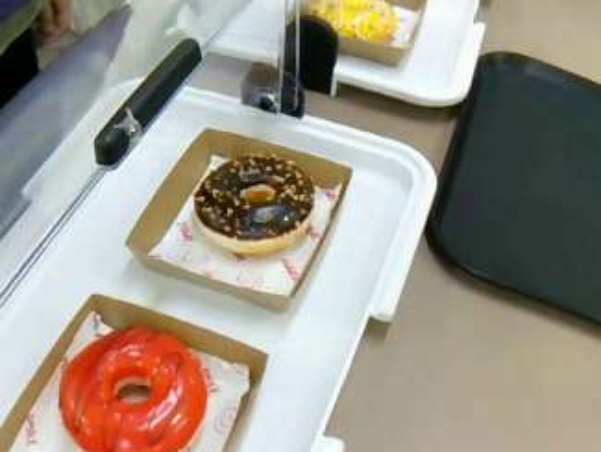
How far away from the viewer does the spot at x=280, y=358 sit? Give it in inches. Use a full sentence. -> The range from the camera to the spot at x=280, y=358 is 17.6 in.
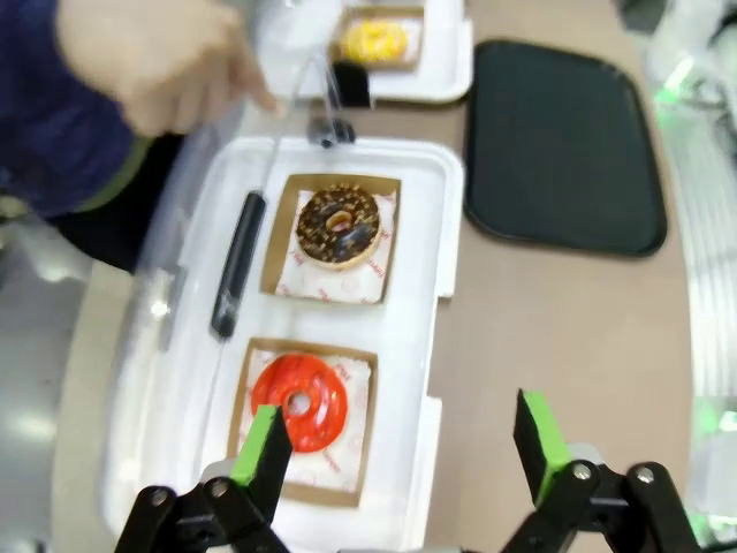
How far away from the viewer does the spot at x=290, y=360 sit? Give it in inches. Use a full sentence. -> The range from the camera to the spot at x=290, y=360 is 15.2 in.
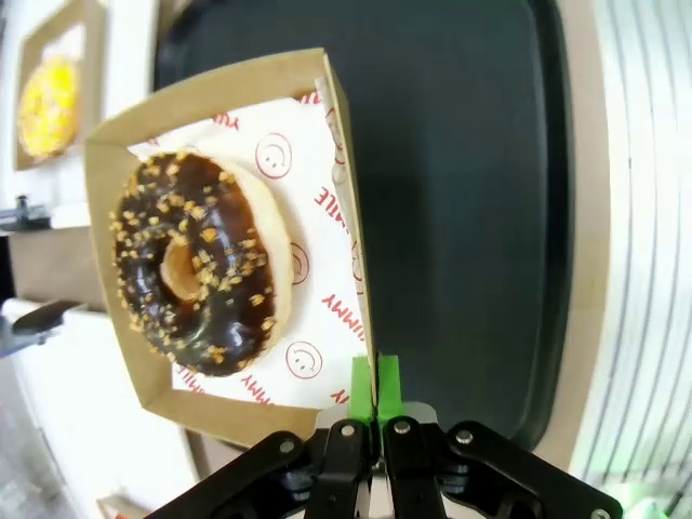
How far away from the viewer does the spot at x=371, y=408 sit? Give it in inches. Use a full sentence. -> The range from the camera to the spot at x=371, y=408 is 4.6 in.
